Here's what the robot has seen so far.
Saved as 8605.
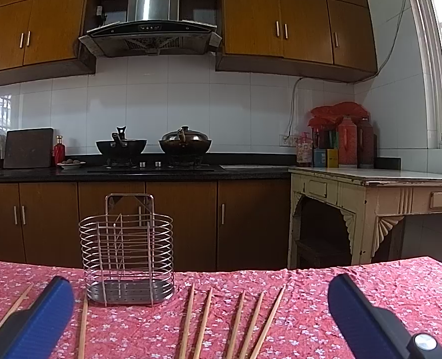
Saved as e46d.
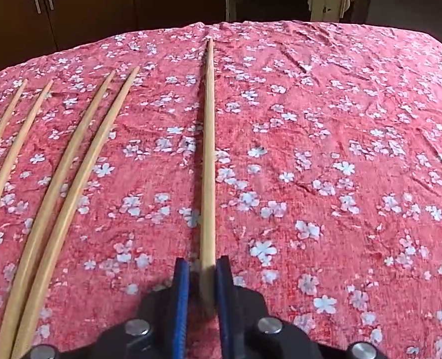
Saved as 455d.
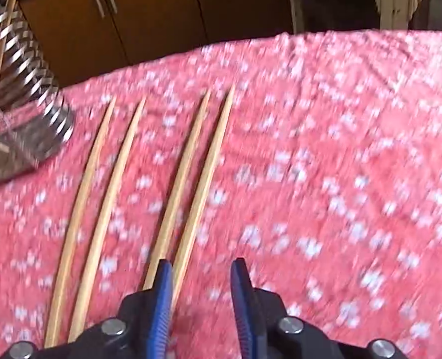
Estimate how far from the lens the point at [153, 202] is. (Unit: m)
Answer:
0.19 m
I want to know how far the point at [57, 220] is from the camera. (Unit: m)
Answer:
0.19 m
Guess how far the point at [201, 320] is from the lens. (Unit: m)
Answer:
0.13 m
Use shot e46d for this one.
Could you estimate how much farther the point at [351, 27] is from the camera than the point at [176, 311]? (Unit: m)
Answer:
0.28 m
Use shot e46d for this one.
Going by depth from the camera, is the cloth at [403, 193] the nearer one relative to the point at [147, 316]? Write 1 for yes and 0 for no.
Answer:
0
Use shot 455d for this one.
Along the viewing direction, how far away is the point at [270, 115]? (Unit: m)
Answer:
0.23 m
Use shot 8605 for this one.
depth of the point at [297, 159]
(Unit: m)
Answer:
2.17 m
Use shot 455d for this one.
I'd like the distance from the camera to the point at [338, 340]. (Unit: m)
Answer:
0.12 m
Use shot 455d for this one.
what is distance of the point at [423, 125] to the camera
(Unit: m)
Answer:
0.20 m
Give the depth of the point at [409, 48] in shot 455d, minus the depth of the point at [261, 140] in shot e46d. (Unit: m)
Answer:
0.10 m
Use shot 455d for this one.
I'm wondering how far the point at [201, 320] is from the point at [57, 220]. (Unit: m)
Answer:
0.12 m
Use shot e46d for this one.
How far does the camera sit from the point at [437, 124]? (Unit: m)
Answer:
0.21 m
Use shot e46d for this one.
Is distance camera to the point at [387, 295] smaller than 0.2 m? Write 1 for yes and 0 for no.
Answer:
1
